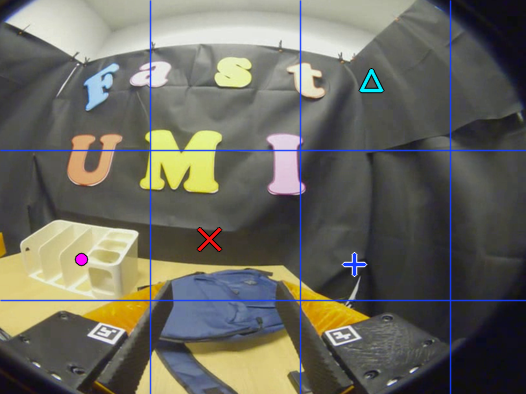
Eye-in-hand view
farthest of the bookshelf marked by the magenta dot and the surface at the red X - the surface at the red X
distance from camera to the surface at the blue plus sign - 92 cm
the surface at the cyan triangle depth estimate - 83 cm
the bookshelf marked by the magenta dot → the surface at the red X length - 53 cm
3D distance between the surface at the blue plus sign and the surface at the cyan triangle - 103 cm
